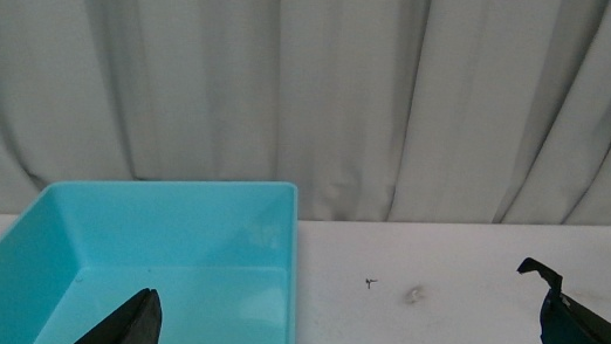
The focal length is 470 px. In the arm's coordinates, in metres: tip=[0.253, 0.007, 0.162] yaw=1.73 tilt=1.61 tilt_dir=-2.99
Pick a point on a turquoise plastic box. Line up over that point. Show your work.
Turquoise plastic box: at (210, 245)
Going straight down, the gripper lands: below the picture
Error right in the picture ≈ -0.094 m
Error up in the picture ≈ 0.323 m
Picture right, in the arm's axes = (cos(yaw), sin(yaw)) = (cos(1.73), sin(1.73)) = (-0.159, 0.987)
Picture up, in the arm's axes = (-sin(yaw), cos(yaw)) = (-0.987, -0.159)
Move = error right * picture right + error up * picture up = -0.094 * (-0.159, 0.987) + 0.323 * (-0.987, -0.159) = (-0.304, -0.144) m
Target = tip + move = (0.253, 0.007) + (-0.304, -0.144) = (-0.051, -0.137) m
Distance to move = sqrt((-0.304)^2 + (-0.144)^2) = 0.336 m
Lined up already (within 0.02 m)? 0.336 >= 0.02, so no
